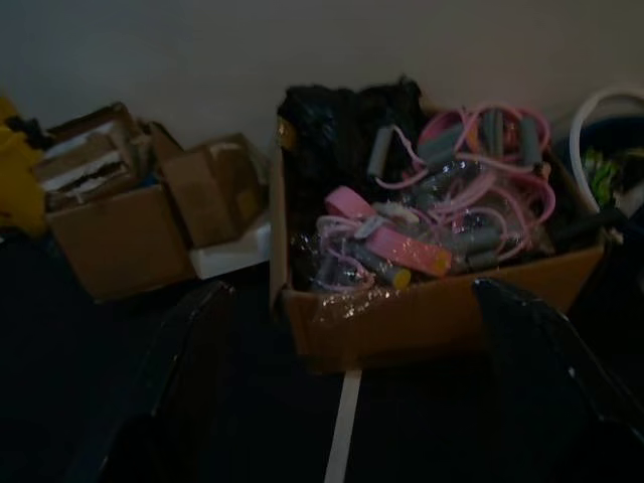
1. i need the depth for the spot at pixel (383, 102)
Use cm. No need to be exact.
81 centimeters
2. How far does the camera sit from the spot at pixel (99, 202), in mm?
836 millimeters
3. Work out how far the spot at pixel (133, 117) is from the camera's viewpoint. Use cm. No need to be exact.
94 centimeters
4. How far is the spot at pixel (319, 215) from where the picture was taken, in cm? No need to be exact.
75 centimeters
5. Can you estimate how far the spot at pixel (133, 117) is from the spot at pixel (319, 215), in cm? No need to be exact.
53 centimeters
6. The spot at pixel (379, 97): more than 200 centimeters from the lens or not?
no
